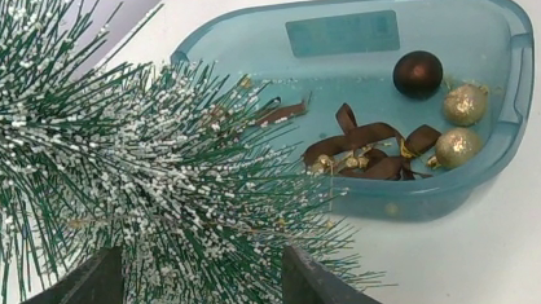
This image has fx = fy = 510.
Dragging the gold ball at (458, 145) to the right in the image: toward the centre or away from the centre?
[a] toward the centre
[b] away from the centre

b

If this photo were printed mirror-reversed across a two-page spread, which page would the dark brown ball at (418, 71) be on, right or left?
[a] left
[b] right

a

Should a rope on the dark brown ball at (418, 71) be pulled rightwards to centre it in the frame?
[a] no
[b] yes

a

Panning which way, left or right, would be a mistake if you want the gold ball at (458, 145) centred in the shot?
[a] left
[b] right

a

